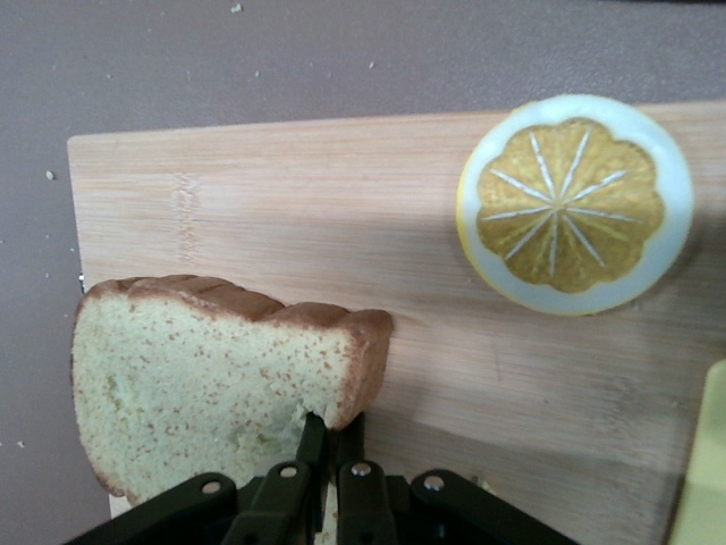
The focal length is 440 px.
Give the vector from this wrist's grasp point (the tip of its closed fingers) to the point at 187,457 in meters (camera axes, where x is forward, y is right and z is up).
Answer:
(0.011, -0.060, -0.013)

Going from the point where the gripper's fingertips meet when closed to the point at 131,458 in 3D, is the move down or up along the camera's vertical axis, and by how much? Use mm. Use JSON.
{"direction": "down", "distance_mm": 20}

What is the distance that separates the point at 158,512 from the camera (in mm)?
99

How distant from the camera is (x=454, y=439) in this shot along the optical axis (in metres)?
0.147

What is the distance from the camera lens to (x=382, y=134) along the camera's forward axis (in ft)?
0.455

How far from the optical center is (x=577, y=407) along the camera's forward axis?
129mm

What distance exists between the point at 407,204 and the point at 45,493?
30.8 cm

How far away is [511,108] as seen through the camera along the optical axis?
132 mm

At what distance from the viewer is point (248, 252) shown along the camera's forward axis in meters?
0.167

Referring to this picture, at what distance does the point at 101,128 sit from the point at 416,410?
190 mm

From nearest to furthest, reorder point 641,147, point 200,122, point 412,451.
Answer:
1. point 641,147
2. point 412,451
3. point 200,122

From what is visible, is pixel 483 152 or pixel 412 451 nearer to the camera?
pixel 483 152

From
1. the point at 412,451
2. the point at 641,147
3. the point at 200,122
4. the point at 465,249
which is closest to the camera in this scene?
the point at 641,147

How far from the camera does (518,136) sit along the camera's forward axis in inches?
4.72

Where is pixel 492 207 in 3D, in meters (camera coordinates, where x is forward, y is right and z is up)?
(0.126, 0.037, 0.019)

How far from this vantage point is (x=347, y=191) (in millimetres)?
147

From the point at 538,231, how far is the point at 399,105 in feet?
0.204

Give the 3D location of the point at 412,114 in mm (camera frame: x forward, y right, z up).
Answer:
(144, 15, 53)

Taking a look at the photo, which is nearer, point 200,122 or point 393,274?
point 393,274

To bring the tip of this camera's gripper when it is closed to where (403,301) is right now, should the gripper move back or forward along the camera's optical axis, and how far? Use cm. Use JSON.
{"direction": "back", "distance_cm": 1.9}

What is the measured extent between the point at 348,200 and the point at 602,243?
0.253ft

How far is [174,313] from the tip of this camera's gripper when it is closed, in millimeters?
76

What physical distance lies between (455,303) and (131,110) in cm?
16.6

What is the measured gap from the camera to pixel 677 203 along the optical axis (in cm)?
10.8

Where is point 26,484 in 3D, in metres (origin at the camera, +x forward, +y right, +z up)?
(0.289, -0.225, -0.139)

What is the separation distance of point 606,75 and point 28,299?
0.985 feet

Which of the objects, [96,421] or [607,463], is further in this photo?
[96,421]
